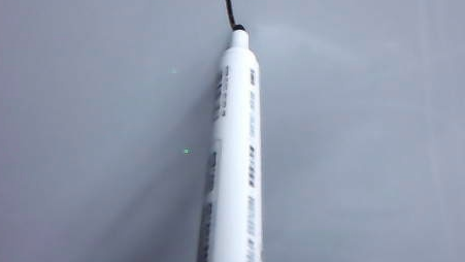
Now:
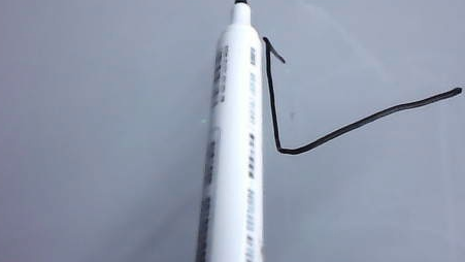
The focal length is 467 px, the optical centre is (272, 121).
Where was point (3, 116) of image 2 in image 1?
out of view
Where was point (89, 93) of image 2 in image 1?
out of view
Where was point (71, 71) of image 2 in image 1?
out of view
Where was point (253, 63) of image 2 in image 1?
moved
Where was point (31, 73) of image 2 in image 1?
out of view
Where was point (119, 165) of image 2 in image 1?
[49, 63]
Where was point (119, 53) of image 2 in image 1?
out of view
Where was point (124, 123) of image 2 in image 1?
[49, 9]
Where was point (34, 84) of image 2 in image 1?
out of view
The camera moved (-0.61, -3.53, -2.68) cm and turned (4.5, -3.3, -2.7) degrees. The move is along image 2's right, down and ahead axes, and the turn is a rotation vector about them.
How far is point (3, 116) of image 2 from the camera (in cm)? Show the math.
Same point in image 1: out of view, so can't triangulate
Depth ~ 25.3 cm
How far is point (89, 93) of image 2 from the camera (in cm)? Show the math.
Same point in image 1: out of view, so can't triangulate
Depth ~ 23.1 cm
